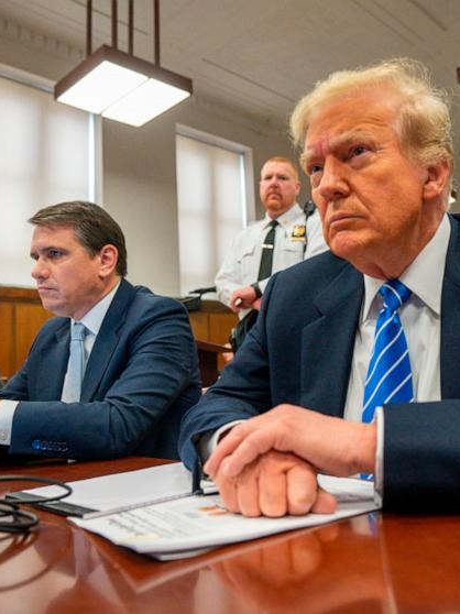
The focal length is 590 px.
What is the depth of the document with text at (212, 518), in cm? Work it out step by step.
Edges: (107, 541), (374, 489)
Actual size ≈ 26.4 cm
Apparent size = √((374 − 107)² + (541 − 489)²) = 272 px
Distance from the camera = focal length × actual size / apparent size = 590 × 26.4 / 272 = 57.3 cm
